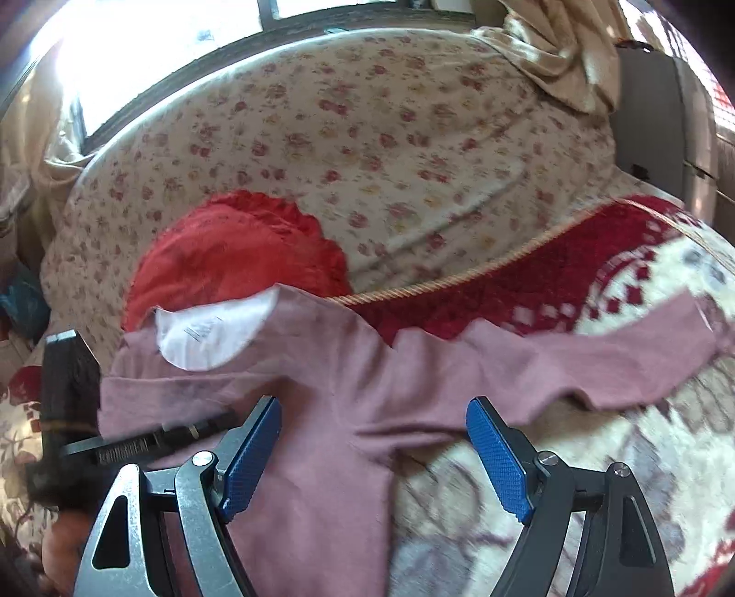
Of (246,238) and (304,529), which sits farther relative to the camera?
(246,238)

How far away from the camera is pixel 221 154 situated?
39.1 cm

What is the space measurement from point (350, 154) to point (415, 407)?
0.417 metres

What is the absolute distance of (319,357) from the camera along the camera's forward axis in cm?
28.2

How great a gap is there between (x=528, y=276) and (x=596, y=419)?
20.8cm

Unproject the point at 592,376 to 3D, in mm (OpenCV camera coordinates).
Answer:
(193, 46, 187)

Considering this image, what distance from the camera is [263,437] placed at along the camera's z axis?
0.093 m

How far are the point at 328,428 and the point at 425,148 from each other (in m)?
0.466

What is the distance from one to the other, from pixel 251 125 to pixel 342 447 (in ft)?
1.684

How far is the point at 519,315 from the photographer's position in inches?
11.83

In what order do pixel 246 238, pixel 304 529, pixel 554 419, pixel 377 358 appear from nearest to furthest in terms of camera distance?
pixel 304 529, pixel 554 419, pixel 377 358, pixel 246 238

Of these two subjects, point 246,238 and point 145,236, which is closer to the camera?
point 246,238

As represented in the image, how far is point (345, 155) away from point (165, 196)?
1.169 ft

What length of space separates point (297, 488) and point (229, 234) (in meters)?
0.312

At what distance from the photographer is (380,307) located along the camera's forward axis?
0.332 m

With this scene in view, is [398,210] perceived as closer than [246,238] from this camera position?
No

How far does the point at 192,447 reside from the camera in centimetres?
16.3

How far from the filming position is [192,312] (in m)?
0.305

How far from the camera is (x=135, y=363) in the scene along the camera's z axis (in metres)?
0.278

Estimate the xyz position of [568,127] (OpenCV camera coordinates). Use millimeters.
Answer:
(415, -410, 371)

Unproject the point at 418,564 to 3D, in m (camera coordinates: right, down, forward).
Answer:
(0.030, 0.147, 0.125)

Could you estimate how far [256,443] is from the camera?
8.7cm

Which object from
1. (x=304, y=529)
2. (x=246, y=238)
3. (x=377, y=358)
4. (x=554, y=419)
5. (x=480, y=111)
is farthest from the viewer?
(x=480, y=111)
